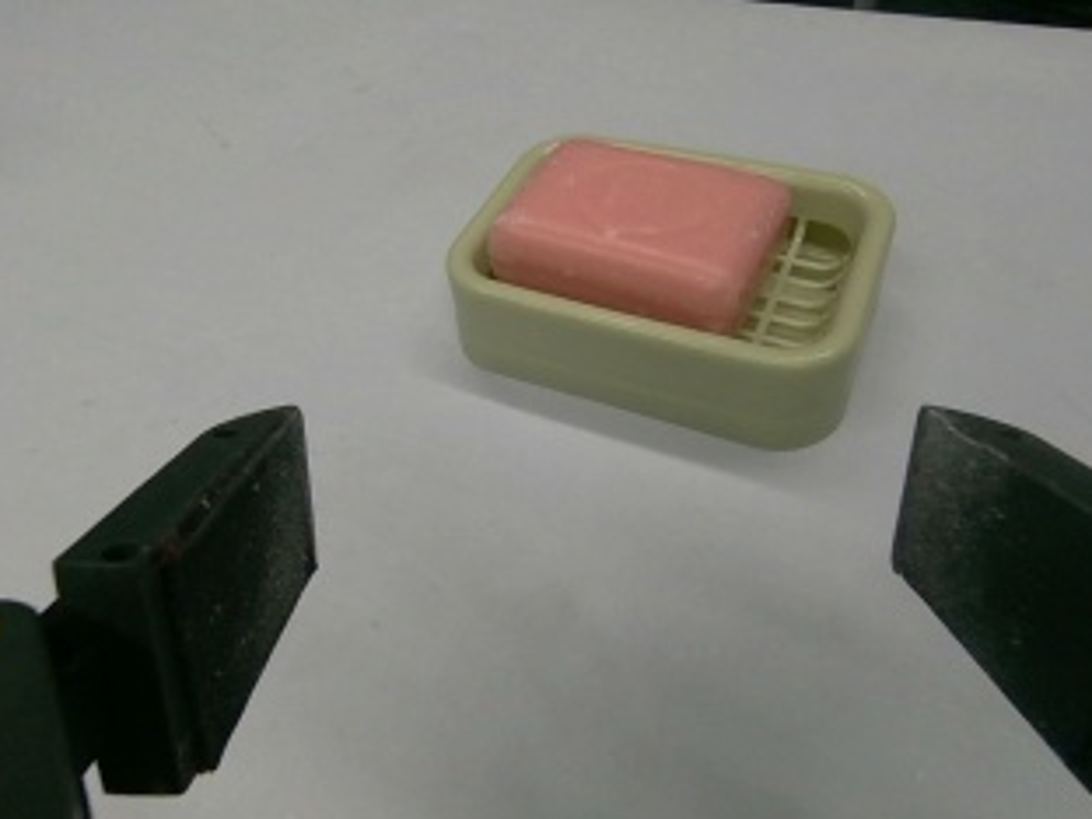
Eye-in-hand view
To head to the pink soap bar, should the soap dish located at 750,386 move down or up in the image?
up

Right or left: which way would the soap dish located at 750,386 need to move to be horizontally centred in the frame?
left

